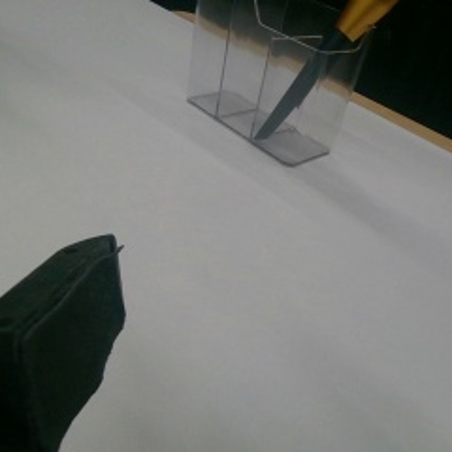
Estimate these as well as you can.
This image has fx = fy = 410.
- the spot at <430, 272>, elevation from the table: 0.000 metres
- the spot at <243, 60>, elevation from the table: 0.058 metres
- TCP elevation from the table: 0.078 metres
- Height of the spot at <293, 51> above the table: 0.080 metres
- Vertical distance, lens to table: 0.148 metres
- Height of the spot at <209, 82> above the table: 0.028 metres
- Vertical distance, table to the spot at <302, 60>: 0.077 metres
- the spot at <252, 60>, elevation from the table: 0.061 metres
